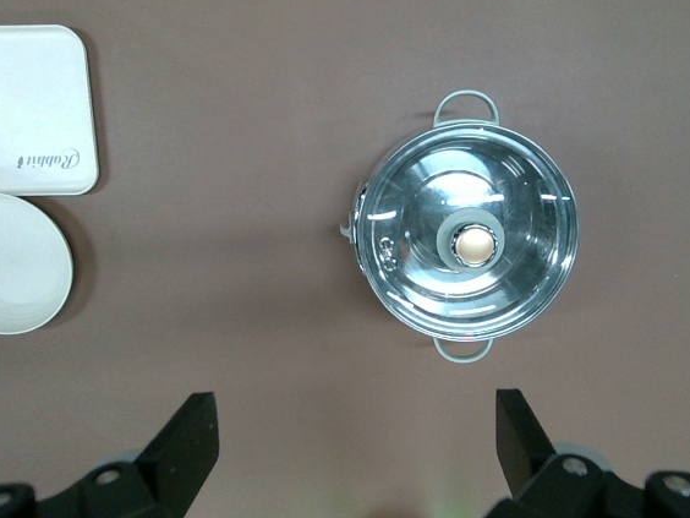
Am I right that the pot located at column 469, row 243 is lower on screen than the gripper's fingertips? no
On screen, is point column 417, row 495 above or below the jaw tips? below
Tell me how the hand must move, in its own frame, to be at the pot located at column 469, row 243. 9.5 cm to the right, 0.6 cm up and 31.3 cm forward
